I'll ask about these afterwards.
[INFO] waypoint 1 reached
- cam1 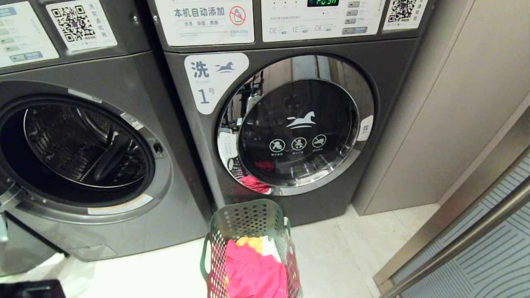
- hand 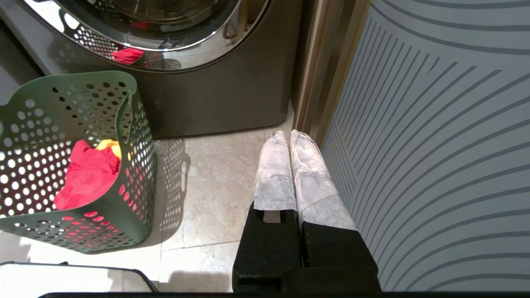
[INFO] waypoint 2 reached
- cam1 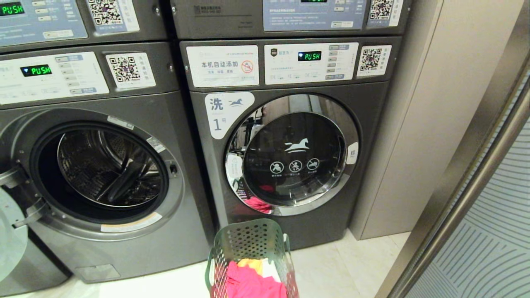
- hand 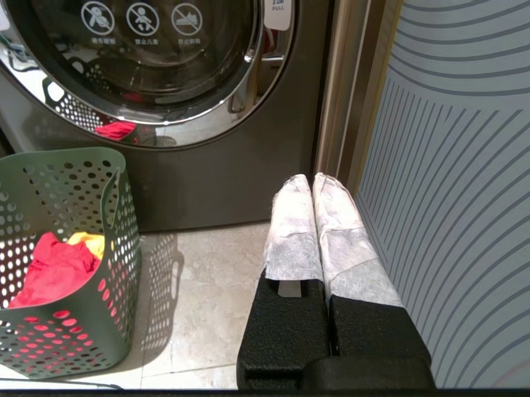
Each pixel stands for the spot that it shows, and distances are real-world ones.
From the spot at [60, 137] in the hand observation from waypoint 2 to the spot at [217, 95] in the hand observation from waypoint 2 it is 34.3 cm.
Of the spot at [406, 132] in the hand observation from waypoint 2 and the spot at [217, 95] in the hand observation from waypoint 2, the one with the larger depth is the spot at [217, 95] in the hand observation from waypoint 2.
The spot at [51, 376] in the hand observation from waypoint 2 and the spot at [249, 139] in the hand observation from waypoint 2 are 61.5 cm apart.
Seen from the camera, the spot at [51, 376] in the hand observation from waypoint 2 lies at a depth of 69.0 cm.
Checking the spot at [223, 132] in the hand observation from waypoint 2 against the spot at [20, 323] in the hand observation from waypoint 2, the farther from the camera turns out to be the spot at [223, 132] in the hand observation from waypoint 2.
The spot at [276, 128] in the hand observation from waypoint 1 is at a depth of 96.1 cm.
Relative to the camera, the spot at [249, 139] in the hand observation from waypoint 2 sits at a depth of 80.5 cm.
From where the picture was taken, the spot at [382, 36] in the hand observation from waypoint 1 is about 26.5 cm away.
